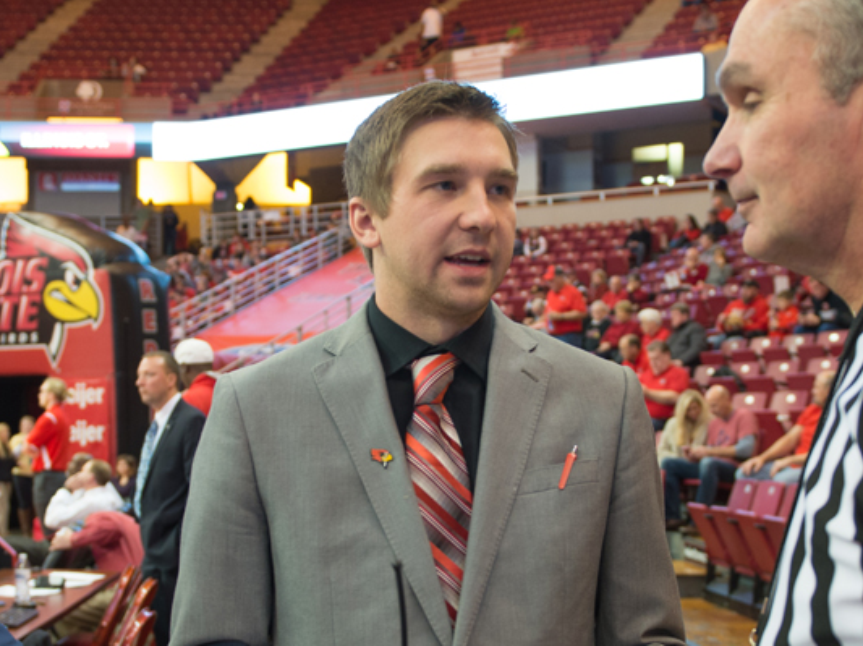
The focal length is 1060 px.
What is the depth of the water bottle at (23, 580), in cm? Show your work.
Edge pixels: (23, 553), (23, 607)
Physical span ≈ 21.9 cm
Apparent span = 607 − 553 = 54 px
Distance from the camera = focal length × physical span ÷ apparent span = 1060 × 21.9 ÷ 54 = 429.9 cm
